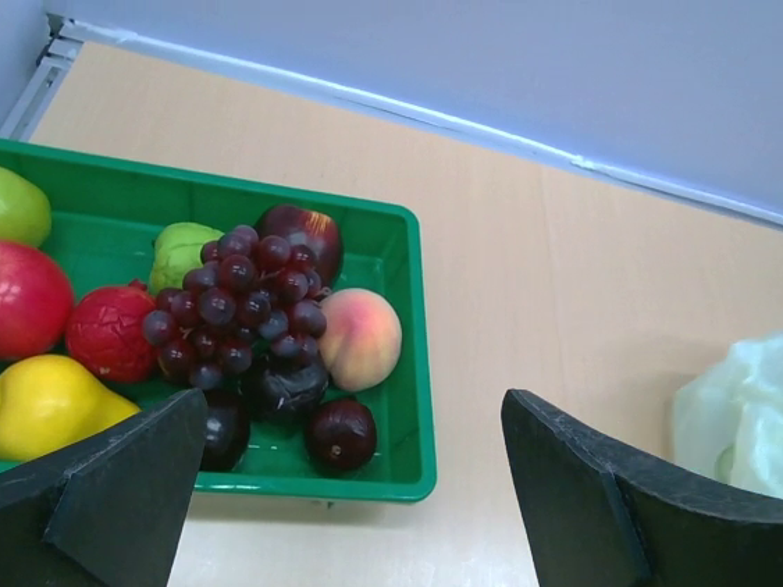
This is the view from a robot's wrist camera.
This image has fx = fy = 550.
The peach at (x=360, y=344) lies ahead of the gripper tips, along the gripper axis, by 154 millimeters.
